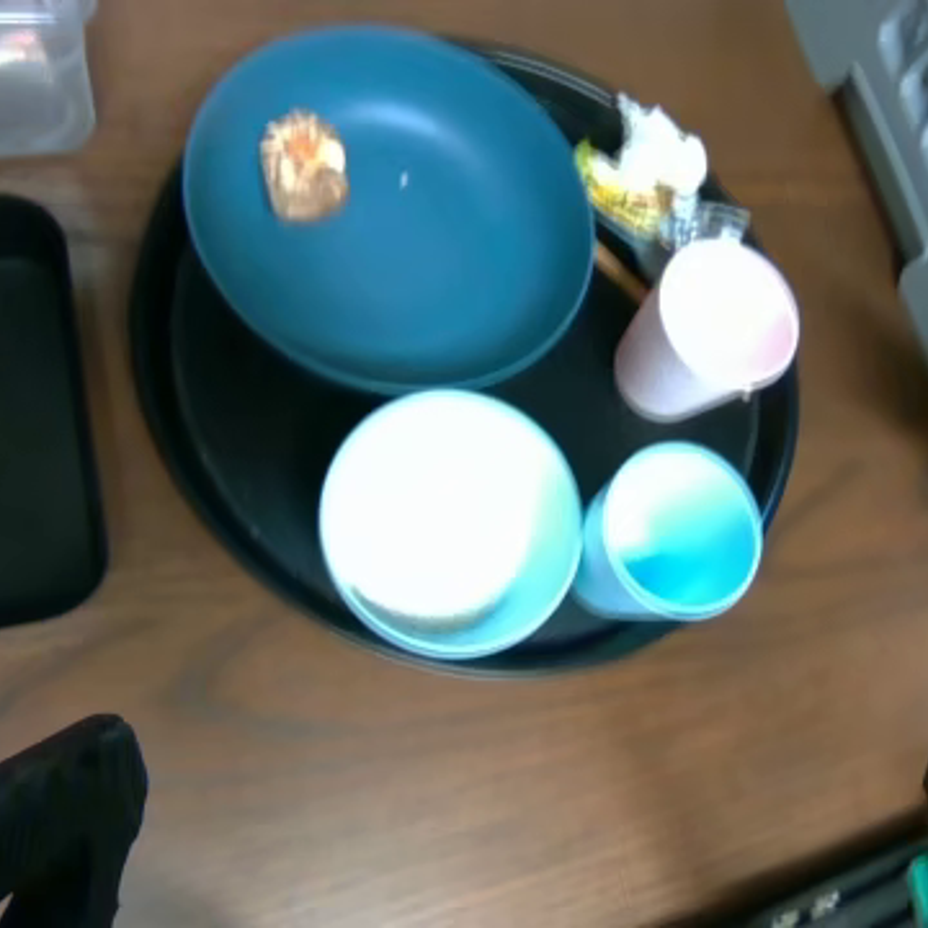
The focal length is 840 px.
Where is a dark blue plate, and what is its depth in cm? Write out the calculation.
Position in the image: (413, 295)
Edges: (189, 226), (584, 191)
Size in pixels = √((584 - 189)² + (226 - 191)²) = 397 px
Actual size ≈ 19.8 cm
Distance from the camera = focal length × actual size / size in pixels = 840 × 19.8 / 397 = 41.9 cm
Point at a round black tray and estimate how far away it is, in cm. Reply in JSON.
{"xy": [253, 421], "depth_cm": 40.2}
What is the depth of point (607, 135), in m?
0.514
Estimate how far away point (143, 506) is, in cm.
37.9
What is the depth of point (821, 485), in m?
0.507
